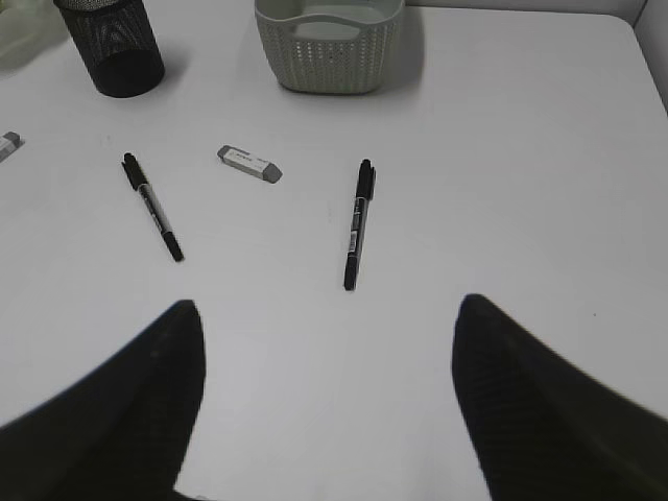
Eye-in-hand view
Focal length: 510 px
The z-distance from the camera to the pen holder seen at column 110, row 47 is fifty-one centimetres.
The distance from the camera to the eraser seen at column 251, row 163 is forty-seven centimetres.
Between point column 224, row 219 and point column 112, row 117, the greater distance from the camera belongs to point column 112, row 117.
